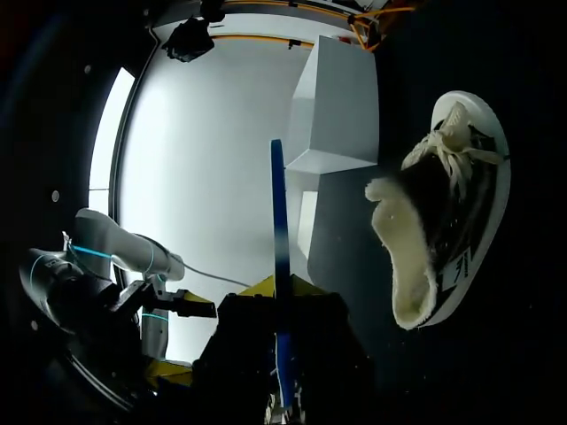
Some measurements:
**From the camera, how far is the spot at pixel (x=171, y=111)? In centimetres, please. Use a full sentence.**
The distance from the camera to the spot at pixel (x=171, y=111) is 138.0 centimetres.

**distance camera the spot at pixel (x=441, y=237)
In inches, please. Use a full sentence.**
From the lens, the spot at pixel (x=441, y=237) is about 3.5 inches away.

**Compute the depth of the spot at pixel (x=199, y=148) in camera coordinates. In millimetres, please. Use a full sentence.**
The spot at pixel (x=199, y=148) sits 1474 millimetres from the camera.

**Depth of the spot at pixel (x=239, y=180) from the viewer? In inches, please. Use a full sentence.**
From where the picture was taken, the spot at pixel (x=239, y=180) is about 61.3 inches away.

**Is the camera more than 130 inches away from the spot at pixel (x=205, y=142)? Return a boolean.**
false

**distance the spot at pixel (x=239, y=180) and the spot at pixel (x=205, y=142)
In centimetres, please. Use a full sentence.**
The straight-line distance between the spot at pixel (x=239, y=180) and the spot at pixel (x=205, y=142) is 47.1 centimetres.

